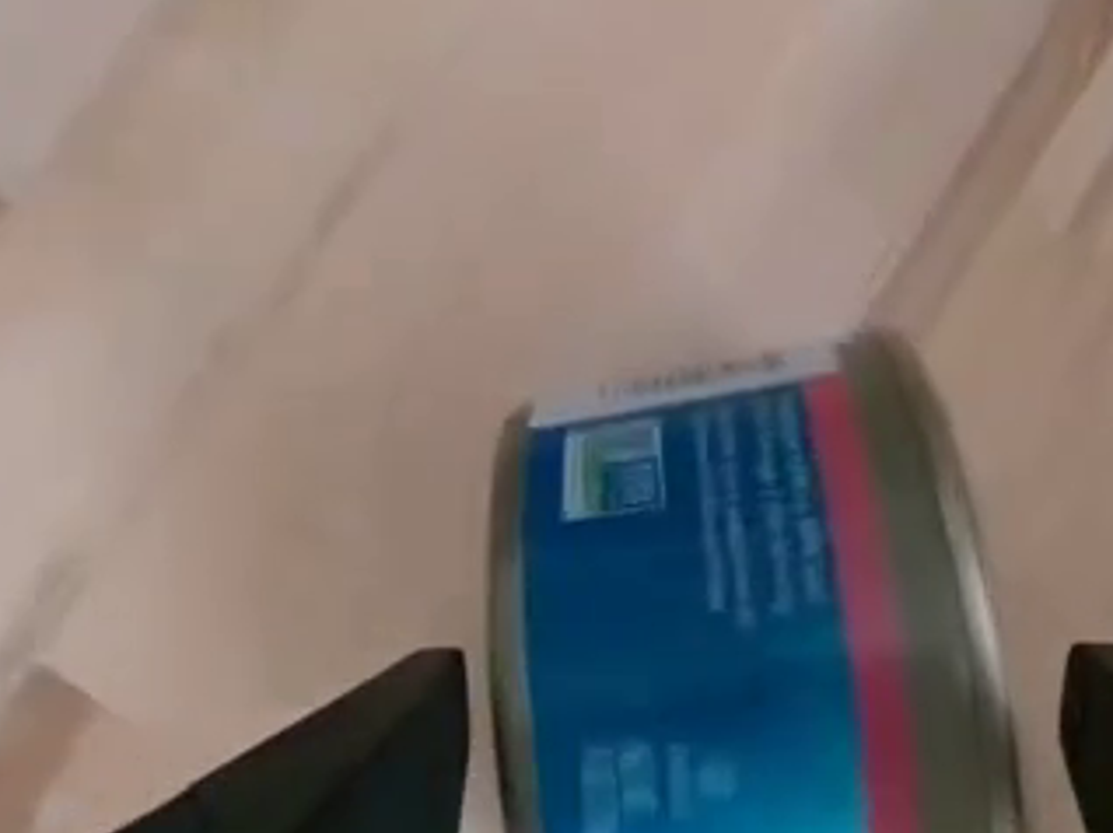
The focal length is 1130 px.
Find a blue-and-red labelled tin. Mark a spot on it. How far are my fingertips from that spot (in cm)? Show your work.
Where the fingertips would meet: pixel (781, 690), depth ~ 10.9 cm
Blue-and-red labelled tin: pixel (764, 810), depth ~ 9.5 cm
Ahead = object depth - fingertip depth = 9.5 - 10.9 = -1.4 cm
Right of the fingertips ~ -0.3 cm
Down from the fingertips ~ 0.8 cm
Straight-line distance = sqrt(ahead**2 + right**2 + down**2) = sqrt((-1.4)**2 + (-0.3)**2 + 0.8**2) = 1.6 cm
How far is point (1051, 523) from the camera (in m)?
0.182
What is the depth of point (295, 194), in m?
0.180
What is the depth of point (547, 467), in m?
0.111
